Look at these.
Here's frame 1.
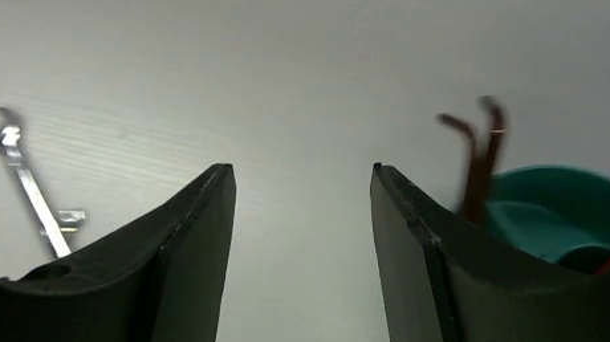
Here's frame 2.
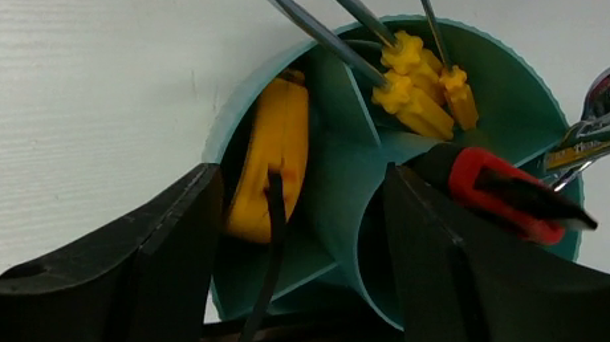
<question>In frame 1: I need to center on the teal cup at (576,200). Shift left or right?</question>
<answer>Right, as far as I can tell.</answer>
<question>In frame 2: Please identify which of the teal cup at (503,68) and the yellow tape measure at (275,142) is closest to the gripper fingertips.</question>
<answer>The nearer one: the yellow tape measure.</answer>
